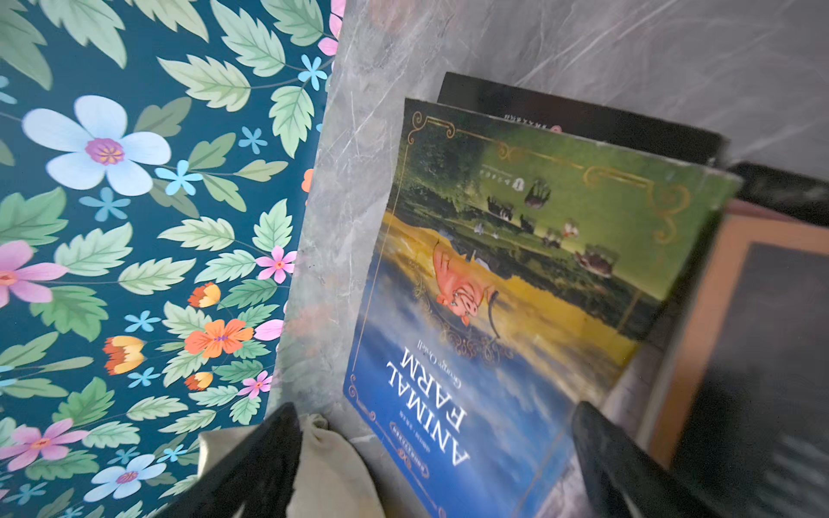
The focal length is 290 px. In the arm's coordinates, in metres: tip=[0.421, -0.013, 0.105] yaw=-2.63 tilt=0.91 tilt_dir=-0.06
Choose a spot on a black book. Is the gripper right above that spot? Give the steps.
Black book: at (583, 117)
Where the gripper would land: (514, 372)
Error right in the image ≈ 0.019 m
Error up in the image ≈ 0.107 m
Image right, in the arm's axes = (cos(yaw), sin(yaw)) = (cos(-2.63), sin(-2.63)) = (-0.872, -0.490)
Image up, in the arm's axes = (-sin(yaw), cos(yaw)) = (0.490, -0.872)
Move = error right · image right + error up · image up = 0.019 · (-0.872, -0.490) + 0.107 · (0.490, -0.872) = (0.036, -0.103) m
Target = tip + move = (0.421, -0.013) + (0.036, -0.103) = (0.457, -0.116) m
Distance to move = √(0.036² + (-0.103)²) = 0.109 m
Lined up (within 0.02 m)? 0.109 ≥ 0.02, so no
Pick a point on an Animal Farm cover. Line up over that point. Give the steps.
Animal Farm cover: at (516, 292)
Where the gripper would land: (514, 372)
Error right in the image ≈ 0.001 m
Error up in the image ≈ 0.034 m
Image right, in the arm's axes = (cos(yaw), sin(yaw)) = (cos(-2.63), sin(-2.63)) = (-0.872, -0.490)
Image up, in the arm's axes = (-sin(yaw), cos(yaw)) = (0.490, -0.872)
Move = error right · image right + error up · image up = 0.001 · (-0.872, -0.490) + 0.034 · (0.490, -0.872) = (0.016, -0.030) m
Target = tip + move = (0.421, -0.013) + (0.016, -0.030) = (0.437, -0.043) m
Distance to move = √(0.016² + (-0.030)²) = 0.034 m
Already lined up (within 0.02 m)? 0.034 ≥ 0.02, so no
